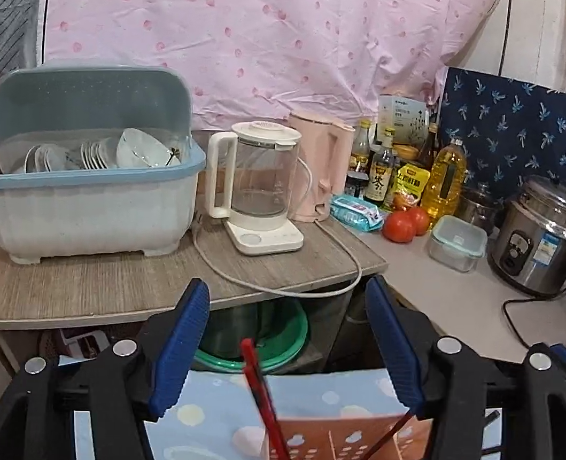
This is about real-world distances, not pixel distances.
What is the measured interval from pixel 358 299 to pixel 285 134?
0.50 metres

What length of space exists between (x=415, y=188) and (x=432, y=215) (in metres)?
0.10

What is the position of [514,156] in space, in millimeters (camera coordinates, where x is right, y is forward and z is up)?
(776, 880, 223)

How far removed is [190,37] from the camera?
0.61 m

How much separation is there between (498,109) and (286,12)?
773 mm

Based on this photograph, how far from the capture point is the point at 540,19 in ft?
2.32

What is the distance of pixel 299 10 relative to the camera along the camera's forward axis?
684 millimetres

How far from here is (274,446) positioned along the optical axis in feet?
0.80

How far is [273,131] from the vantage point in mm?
600

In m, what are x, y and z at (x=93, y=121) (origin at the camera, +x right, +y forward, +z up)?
(-0.401, 0.583, 0.219)

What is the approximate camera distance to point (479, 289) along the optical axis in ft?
2.20

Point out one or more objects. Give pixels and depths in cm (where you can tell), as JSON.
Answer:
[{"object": "glass kettle", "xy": [258, 191]}, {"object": "pink kettle", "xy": [320, 170], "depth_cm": 72.1}, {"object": "dish rack", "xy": [87, 202], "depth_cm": 43.0}]

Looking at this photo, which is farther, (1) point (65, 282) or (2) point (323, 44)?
(2) point (323, 44)

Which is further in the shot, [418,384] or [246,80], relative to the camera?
[246,80]

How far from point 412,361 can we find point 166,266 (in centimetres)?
52.8

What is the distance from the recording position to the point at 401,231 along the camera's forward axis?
805mm

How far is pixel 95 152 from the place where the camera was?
1.763ft

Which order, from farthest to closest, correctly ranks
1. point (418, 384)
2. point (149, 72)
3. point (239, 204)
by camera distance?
point (239, 204), point (149, 72), point (418, 384)
